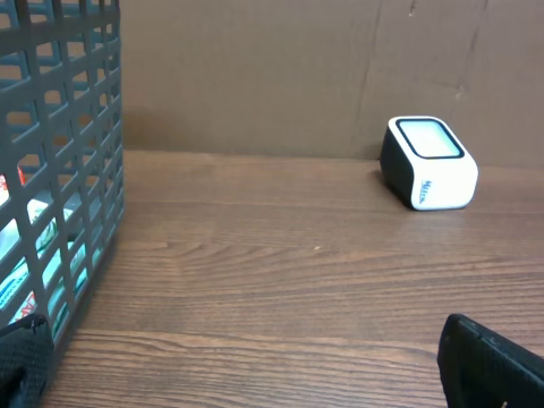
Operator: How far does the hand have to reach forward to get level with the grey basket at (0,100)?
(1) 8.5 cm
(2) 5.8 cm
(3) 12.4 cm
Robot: (1)
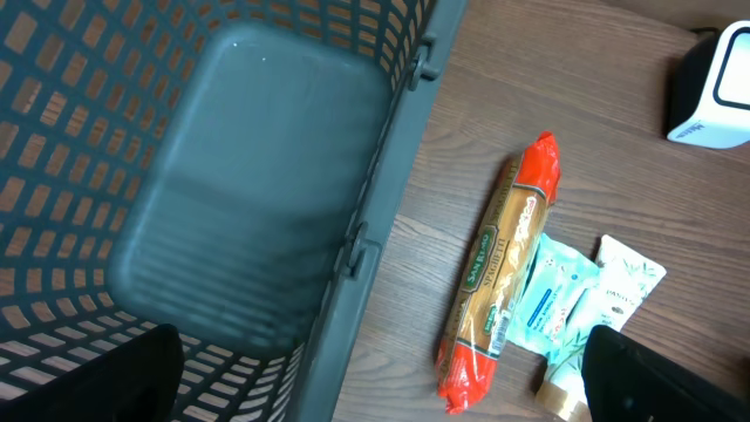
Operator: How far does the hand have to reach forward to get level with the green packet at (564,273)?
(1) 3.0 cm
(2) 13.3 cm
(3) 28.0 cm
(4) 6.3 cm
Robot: (3)
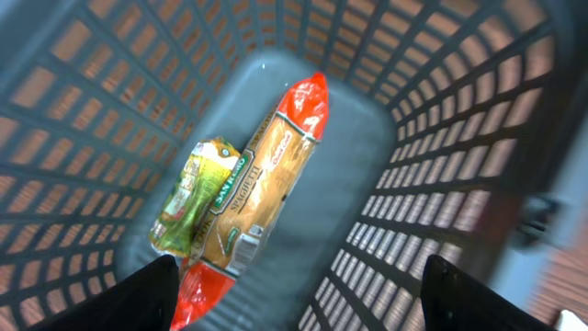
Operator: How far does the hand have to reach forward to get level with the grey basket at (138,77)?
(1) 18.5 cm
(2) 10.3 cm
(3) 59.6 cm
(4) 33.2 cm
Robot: (1)
